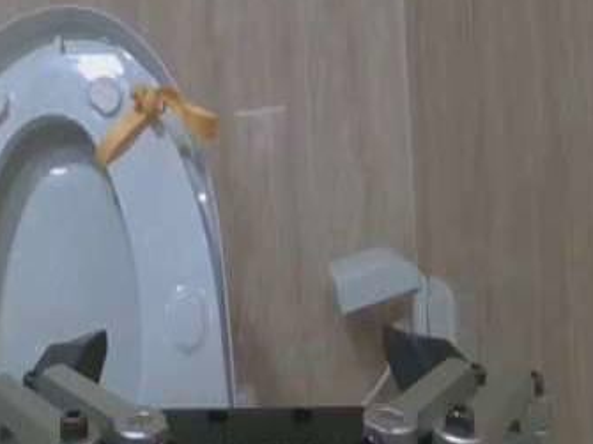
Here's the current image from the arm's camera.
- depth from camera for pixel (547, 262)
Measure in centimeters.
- 56.8 cm
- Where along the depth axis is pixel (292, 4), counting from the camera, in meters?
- 0.925 m
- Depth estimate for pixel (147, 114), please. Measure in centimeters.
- 60.7 cm
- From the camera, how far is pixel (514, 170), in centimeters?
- 61.9 cm
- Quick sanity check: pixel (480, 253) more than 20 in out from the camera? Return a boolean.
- true
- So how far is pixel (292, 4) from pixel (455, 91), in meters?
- 0.300 m
